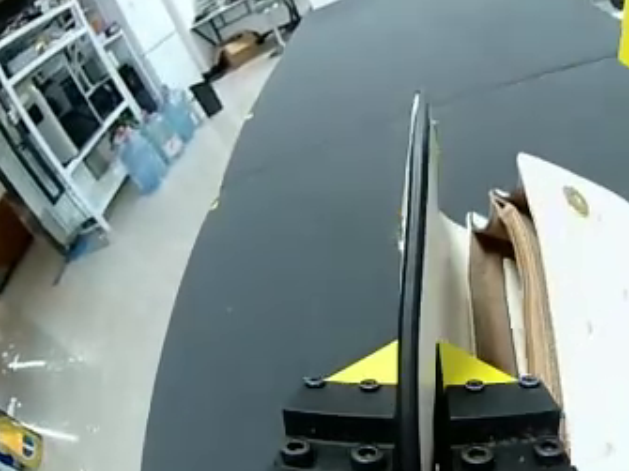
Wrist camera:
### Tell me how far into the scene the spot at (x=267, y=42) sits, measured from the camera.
493 cm

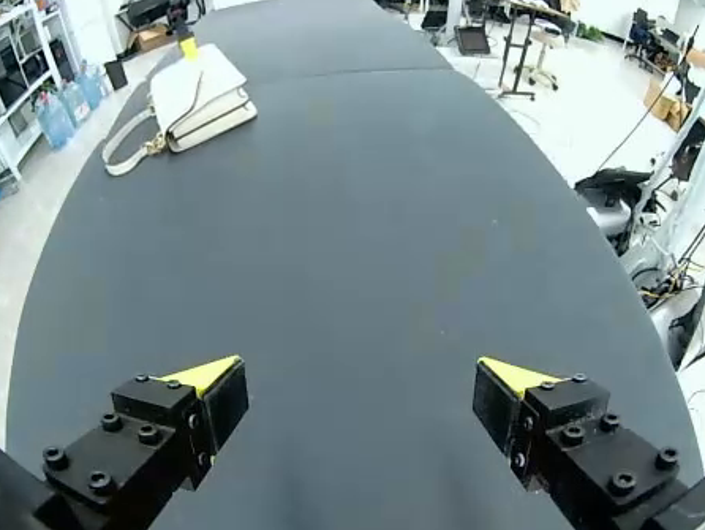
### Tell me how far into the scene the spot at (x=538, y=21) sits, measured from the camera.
179 cm

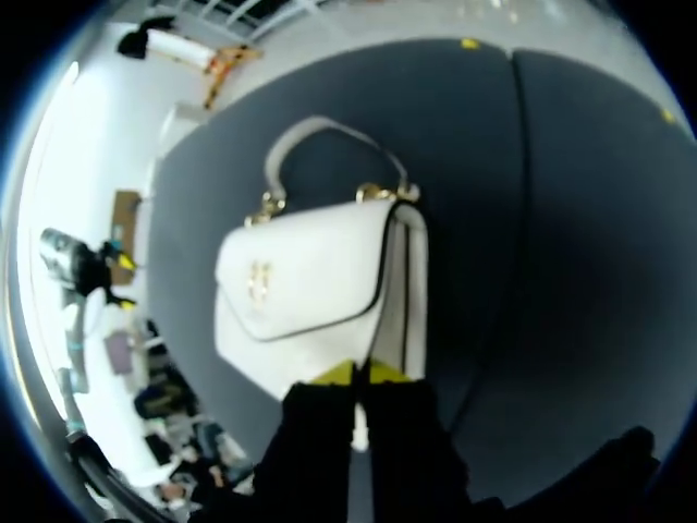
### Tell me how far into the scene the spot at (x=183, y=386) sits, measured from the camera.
202 cm

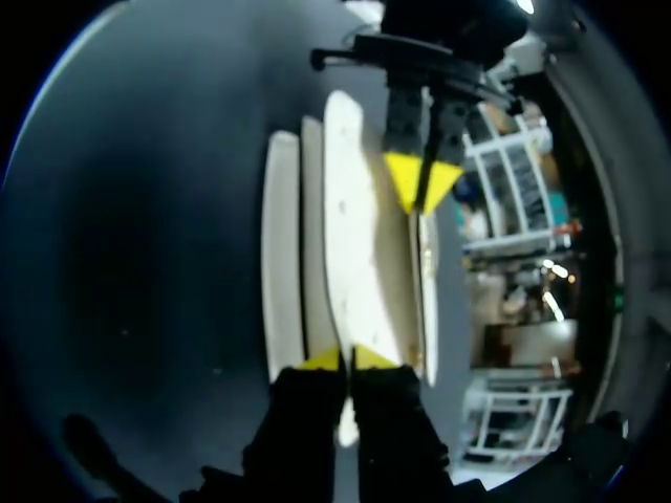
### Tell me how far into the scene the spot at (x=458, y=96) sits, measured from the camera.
10 cm

